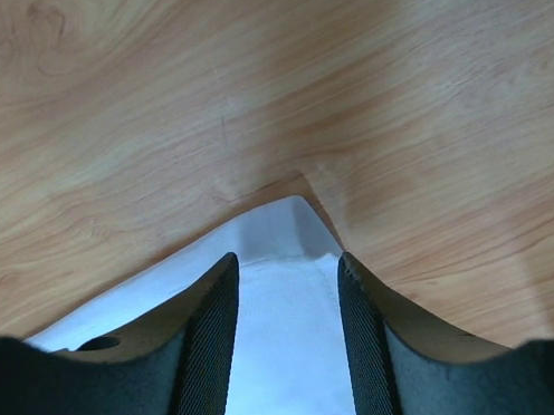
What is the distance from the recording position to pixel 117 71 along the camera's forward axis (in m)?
0.137

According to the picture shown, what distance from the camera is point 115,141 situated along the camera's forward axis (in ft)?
0.493

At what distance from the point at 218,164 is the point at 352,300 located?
67 mm

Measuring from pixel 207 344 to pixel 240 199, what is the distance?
0.072m

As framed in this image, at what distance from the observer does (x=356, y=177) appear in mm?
146

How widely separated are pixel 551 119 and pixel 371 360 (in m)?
0.096

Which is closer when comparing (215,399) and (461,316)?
(215,399)

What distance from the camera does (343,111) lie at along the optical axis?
0.134m

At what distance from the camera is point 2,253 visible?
0.187 meters

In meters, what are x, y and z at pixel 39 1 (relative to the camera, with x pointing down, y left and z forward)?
(-0.061, 0.070, 0.128)

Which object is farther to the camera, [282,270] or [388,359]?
[282,270]

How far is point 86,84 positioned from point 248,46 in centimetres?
5.5

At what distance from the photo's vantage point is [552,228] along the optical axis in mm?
146

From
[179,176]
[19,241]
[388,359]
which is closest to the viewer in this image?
[388,359]

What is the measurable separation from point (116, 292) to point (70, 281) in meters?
0.021

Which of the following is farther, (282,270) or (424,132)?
(282,270)

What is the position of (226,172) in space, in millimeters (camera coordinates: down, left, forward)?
(-12, 17, 151)

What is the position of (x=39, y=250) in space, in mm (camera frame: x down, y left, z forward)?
(18, 99, 183)

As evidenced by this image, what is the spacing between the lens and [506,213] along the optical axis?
0.146m

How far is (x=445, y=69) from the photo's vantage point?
123 millimetres

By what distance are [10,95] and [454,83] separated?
143 millimetres

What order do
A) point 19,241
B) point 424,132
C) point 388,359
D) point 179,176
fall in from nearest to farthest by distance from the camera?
point 388,359
point 424,132
point 179,176
point 19,241

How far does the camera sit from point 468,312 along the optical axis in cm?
17.2
